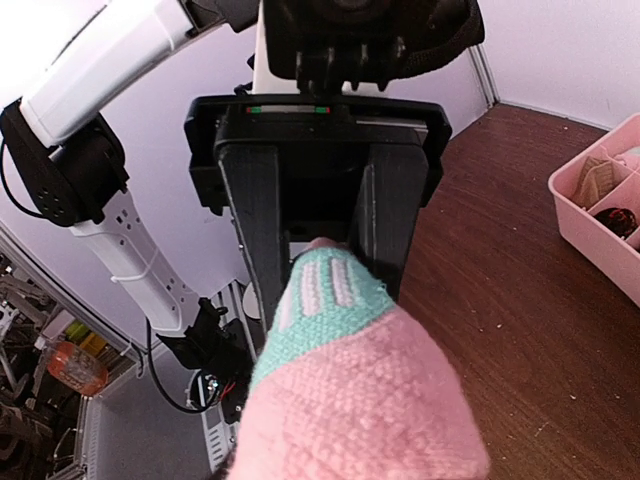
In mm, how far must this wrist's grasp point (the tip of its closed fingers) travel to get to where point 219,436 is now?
430

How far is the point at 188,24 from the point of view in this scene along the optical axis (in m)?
0.15

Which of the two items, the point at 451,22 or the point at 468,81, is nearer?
the point at 451,22

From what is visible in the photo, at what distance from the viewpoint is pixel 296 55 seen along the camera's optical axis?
0.07 metres

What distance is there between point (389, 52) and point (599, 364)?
356mm

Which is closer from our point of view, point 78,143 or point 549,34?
point 78,143

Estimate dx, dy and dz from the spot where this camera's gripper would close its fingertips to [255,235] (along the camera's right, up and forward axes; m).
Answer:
(-0.022, 0.055, 0.005)

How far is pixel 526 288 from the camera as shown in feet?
1.16

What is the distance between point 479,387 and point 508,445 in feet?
0.24

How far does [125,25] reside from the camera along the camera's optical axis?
146mm

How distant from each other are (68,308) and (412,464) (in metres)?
0.74

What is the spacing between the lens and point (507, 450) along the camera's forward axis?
0.24 m

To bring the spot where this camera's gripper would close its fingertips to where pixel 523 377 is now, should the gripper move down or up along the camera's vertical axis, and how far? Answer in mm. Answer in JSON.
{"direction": "down", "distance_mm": 89}

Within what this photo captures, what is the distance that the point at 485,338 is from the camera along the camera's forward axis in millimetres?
343

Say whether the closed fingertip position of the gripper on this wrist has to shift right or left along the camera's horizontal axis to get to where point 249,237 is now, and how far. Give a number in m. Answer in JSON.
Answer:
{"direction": "left", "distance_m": 0.024}

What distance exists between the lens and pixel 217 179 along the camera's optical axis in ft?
0.42

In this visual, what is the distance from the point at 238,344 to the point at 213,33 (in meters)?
0.52

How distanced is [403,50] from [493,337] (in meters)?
0.35

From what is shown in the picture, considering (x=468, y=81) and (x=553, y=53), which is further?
(x=468, y=81)

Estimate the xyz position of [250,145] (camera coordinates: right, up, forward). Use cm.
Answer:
(-2.4, 2.9, 10.3)

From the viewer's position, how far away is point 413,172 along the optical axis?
107 mm

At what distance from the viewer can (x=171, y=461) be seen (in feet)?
1.37

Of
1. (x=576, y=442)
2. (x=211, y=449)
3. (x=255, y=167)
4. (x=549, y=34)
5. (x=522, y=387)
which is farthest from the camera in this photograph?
(x=549, y=34)

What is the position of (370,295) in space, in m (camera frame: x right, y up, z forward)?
(0.010, -0.013, 0.073)

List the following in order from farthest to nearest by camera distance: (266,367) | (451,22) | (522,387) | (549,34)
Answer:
(549,34)
(522,387)
(451,22)
(266,367)

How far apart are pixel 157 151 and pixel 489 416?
2.018ft

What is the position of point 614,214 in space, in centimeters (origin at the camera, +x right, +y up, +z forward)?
(30.1, 2.4, 26.3)
